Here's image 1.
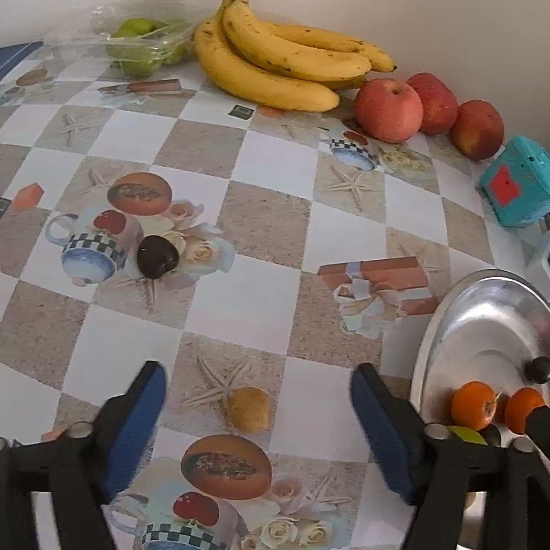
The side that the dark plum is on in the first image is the left.
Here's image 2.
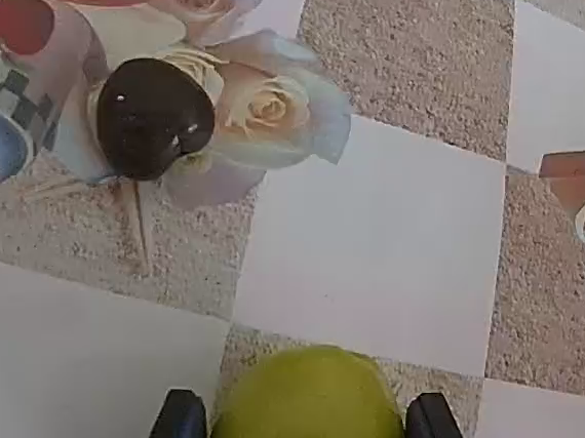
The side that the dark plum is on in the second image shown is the left.
